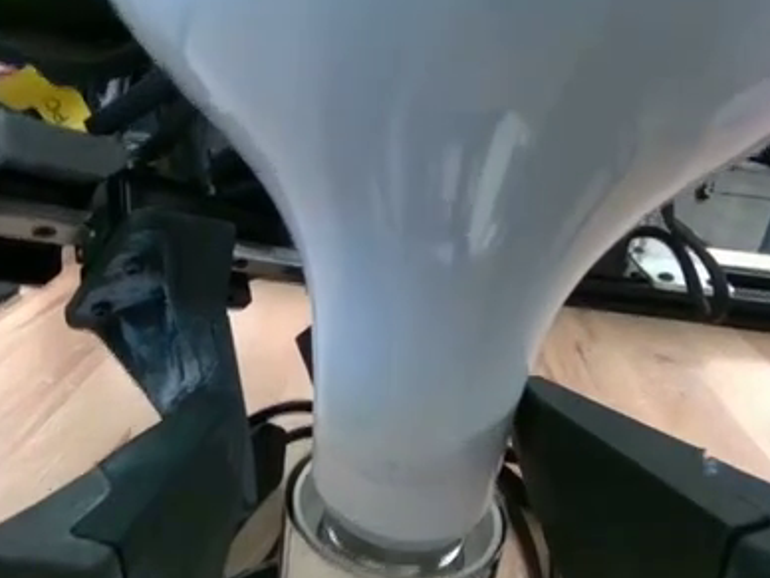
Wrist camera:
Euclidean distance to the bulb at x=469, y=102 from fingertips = 6.3 cm
